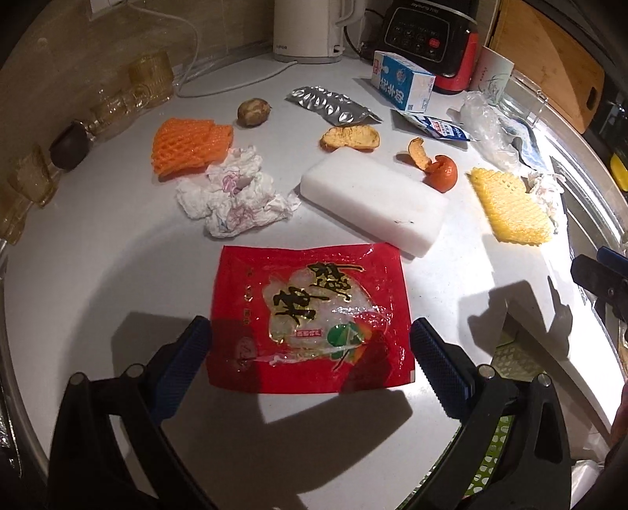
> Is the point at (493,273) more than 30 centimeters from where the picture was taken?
No
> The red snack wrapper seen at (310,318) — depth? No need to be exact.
13 centimeters
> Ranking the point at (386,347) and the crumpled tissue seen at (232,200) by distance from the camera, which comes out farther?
The crumpled tissue seen at (232,200)
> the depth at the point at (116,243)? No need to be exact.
16 centimeters
